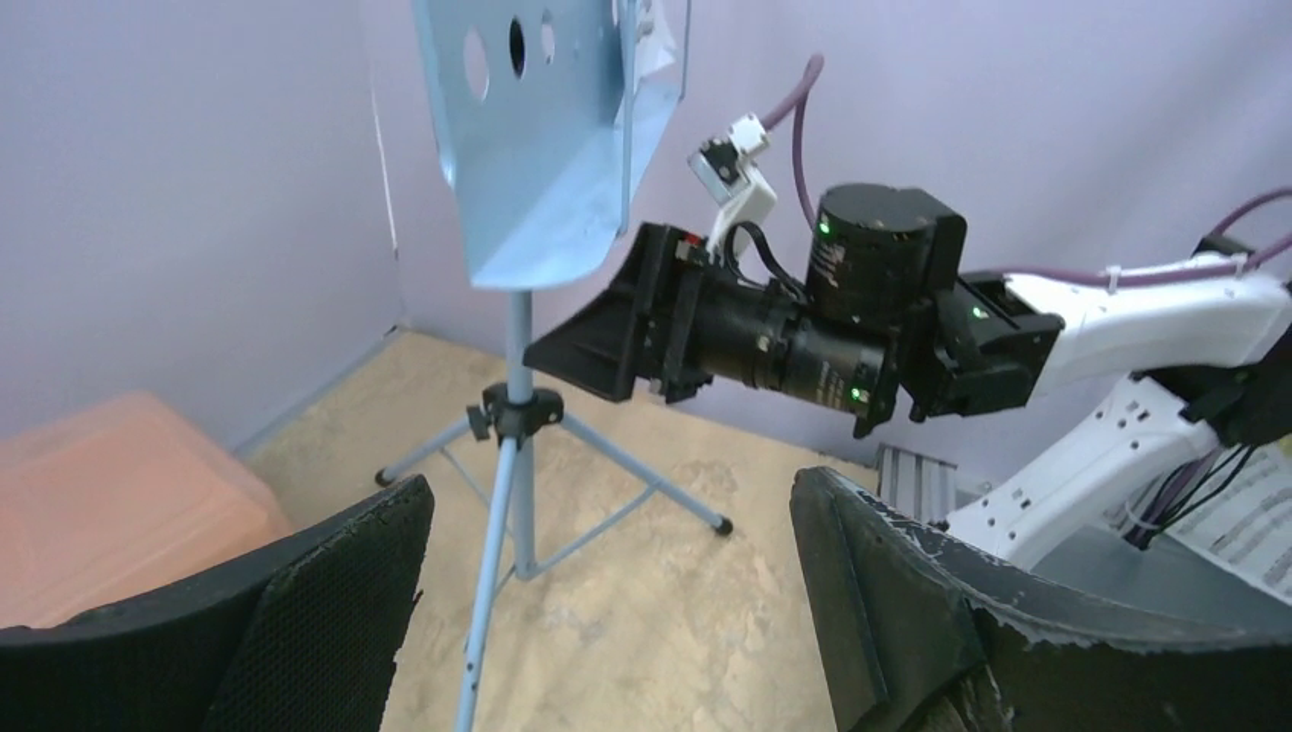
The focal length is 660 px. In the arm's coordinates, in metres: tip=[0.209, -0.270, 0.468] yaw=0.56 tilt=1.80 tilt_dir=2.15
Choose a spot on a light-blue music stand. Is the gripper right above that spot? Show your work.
Light-blue music stand: at (544, 247)
Where the gripper would land: below the image
Error right in the image: about -0.033 m
Error up in the image: about 0.114 m
Image right, in the arm's axes = (cos(yaw), sin(yaw)) = (cos(0.56), sin(0.56)) = (0.847, 0.531)
Image up, in the arm's axes = (-sin(yaw), cos(yaw)) = (-0.531, 0.847)
Move = error right * image right + error up * image up = -0.033 * (0.847, 0.531) + 0.114 * (-0.531, 0.847) = (-0.088, 0.079) m
Target = tip + move = (0.209, -0.270) + (-0.088, 0.079) = (0.121, -0.191) m
Distance to move = sqrt((-0.088)^2 + 0.079^2) = 0.118 m
Lined up (within 0.02 m)? 0.118 >= 0.02, so no
